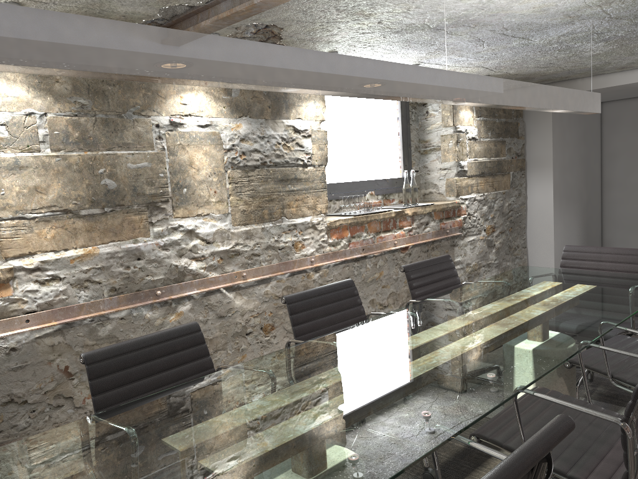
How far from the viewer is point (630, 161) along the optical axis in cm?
636

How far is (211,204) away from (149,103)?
0.64 m

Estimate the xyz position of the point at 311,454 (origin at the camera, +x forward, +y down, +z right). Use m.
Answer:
(1.35, 0.52, -0.02)

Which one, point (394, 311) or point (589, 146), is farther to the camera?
point (589, 146)

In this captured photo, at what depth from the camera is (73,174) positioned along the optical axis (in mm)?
2610

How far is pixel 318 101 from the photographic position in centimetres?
371

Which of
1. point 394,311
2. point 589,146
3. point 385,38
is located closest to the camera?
point 394,311

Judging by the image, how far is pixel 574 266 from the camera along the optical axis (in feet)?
11.3

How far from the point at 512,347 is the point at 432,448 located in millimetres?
827

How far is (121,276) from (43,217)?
466 millimetres

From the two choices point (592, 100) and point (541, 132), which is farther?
point (541, 132)

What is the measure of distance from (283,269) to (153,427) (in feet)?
6.53

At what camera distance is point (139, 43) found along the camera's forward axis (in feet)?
4.01

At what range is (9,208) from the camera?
243 centimetres

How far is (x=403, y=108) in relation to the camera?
4.94 metres

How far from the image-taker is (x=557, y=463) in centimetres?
173

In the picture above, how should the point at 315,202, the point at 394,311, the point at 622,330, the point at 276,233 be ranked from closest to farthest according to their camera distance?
the point at 394,311, the point at 622,330, the point at 276,233, the point at 315,202

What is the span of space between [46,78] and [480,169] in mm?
3838

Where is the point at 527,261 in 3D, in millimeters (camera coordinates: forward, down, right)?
(5924, 237, 2235)

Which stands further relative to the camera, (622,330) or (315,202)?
(315,202)

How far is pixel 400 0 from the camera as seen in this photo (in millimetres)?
2531

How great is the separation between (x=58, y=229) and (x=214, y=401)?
1.36 metres

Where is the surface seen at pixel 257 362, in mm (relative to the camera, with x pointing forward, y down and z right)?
(2046, 456, -230)
